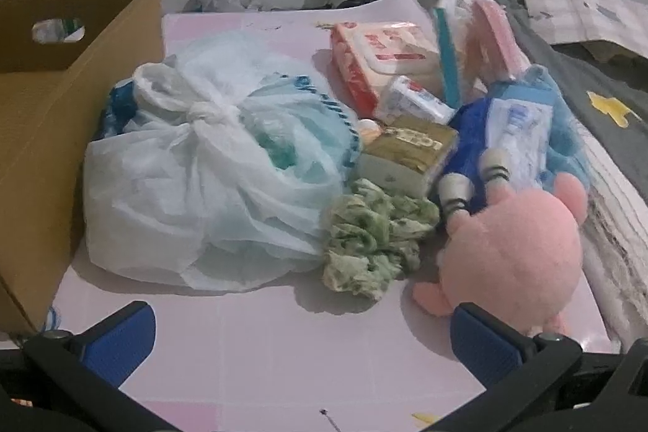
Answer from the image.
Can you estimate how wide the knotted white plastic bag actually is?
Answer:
About 15.2 centimetres
